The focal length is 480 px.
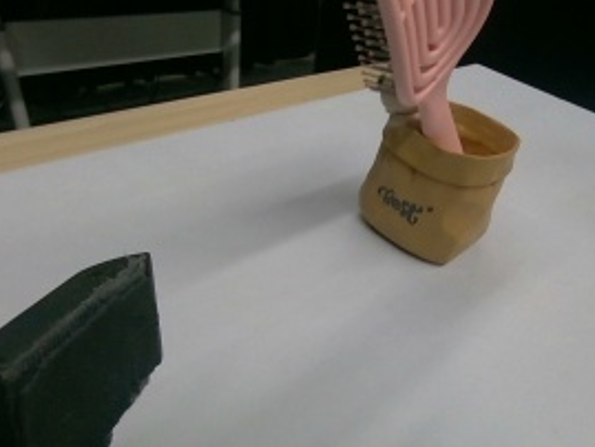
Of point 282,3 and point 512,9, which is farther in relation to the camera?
point 282,3

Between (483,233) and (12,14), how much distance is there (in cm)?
158.0

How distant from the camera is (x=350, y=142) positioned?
0.419 metres

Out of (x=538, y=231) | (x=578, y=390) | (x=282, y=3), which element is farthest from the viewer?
(x=282, y=3)

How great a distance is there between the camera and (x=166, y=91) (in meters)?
2.065

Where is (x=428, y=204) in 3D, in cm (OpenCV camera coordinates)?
(7.5, -1.1, 26.9)

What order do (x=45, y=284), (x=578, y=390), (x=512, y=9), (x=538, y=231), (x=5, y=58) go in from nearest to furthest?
(x=578, y=390) → (x=45, y=284) → (x=538, y=231) → (x=512, y=9) → (x=5, y=58)

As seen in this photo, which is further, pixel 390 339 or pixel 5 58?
pixel 5 58

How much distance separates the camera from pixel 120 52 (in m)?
1.664

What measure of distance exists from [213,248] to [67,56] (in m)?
1.528

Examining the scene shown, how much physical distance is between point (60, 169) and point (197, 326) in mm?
172

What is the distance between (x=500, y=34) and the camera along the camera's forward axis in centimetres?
115.6

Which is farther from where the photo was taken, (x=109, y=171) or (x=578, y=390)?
(x=109, y=171)

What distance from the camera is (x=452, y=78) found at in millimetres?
595

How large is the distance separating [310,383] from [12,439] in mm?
172

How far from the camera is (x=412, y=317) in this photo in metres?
0.256

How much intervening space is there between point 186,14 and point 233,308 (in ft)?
5.587

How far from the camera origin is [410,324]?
0.826 feet

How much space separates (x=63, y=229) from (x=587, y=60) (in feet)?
3.709

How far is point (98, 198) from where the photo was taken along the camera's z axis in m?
0.319

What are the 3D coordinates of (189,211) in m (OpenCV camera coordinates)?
(-0.068, -0.007, 0.316)

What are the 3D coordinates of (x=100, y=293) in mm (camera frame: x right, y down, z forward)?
(-29, 10, 74)

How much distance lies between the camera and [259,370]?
22.1 centimetres
